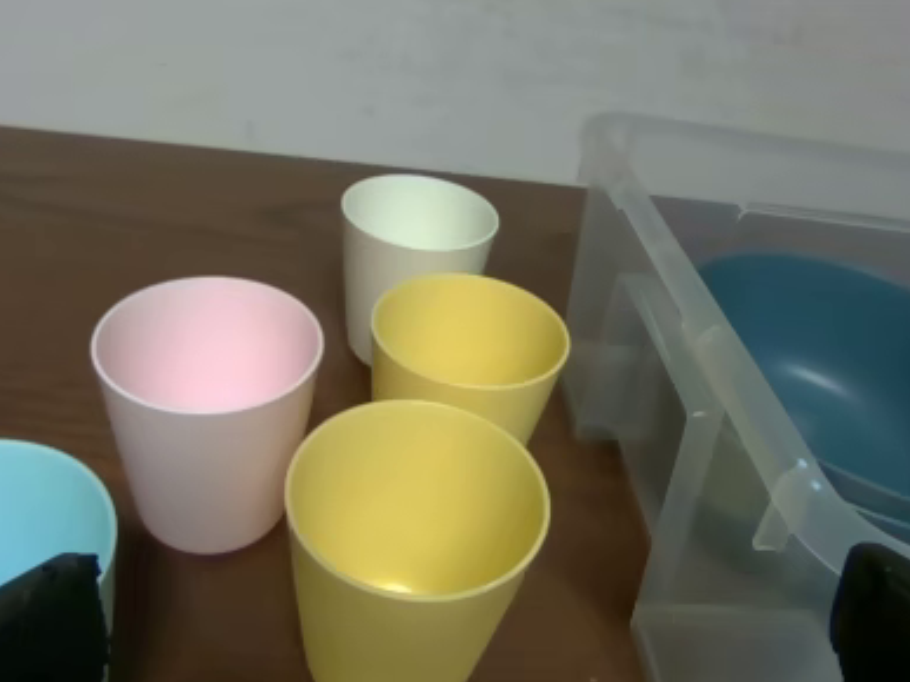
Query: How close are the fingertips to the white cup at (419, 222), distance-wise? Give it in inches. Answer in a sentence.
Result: The separation between the fingertips and the white cup at (419, 222) measures 12.1 inches.
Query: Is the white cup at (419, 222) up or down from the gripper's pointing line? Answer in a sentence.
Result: For pointing at the white cup at (419, 222), the required vertical shift in the gripper's frame is down.
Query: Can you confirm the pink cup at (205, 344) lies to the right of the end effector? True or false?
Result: False
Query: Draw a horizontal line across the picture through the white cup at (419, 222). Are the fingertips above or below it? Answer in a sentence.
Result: The fingertips appear below the white cup at (419, 222) in the picture.
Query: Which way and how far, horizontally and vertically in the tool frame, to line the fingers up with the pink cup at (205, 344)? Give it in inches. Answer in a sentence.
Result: The sideways and vertical offset from the gripper's axis to the pink cup at (205, 344) is 3.8 inches to the left and 2.6 inches down.
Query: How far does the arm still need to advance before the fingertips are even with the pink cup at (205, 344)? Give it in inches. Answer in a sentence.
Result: Ignoring sideways offset, the pink cup at (205, 344) is ahead of the fingertips along the approach axis by 7.4 inches.
